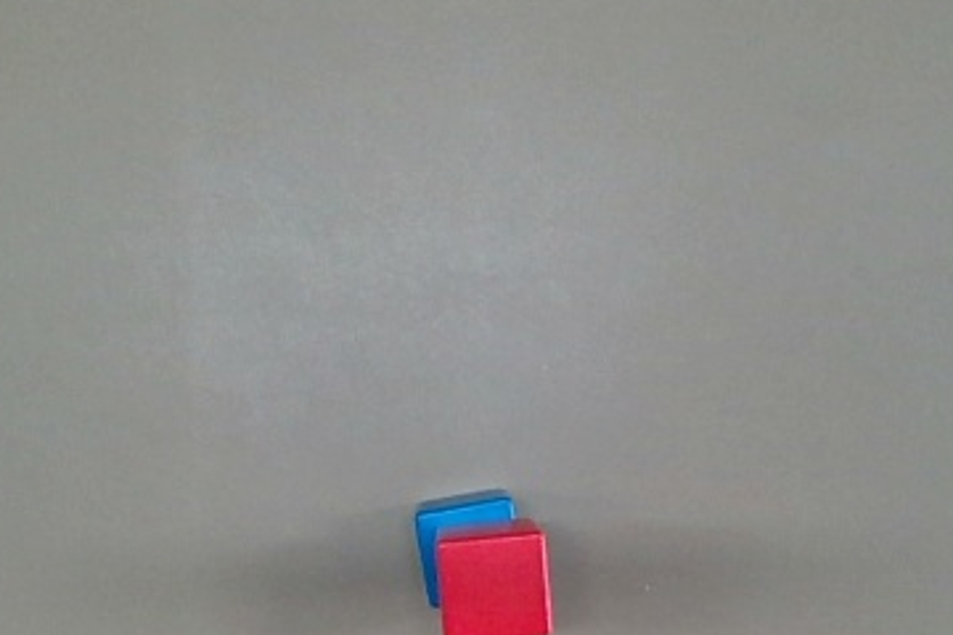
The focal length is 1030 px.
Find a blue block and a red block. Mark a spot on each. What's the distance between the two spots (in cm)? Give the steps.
Blue block: pixel (488, 506), depth ≈ 51.7 cm
Red block: pixel (493, 567), depth ≈ 45.9 cm
Gap across the image ≈ 2.5 cm
Depth gap = 51.7 − 45.9 = 5.8 cm
Total distance = √(gap across the image² + depth gap²) = √(2.5² + 5.8²) = 6.3 cm
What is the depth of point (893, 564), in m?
0.56
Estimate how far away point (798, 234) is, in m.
0.55
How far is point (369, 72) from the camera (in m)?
0.54
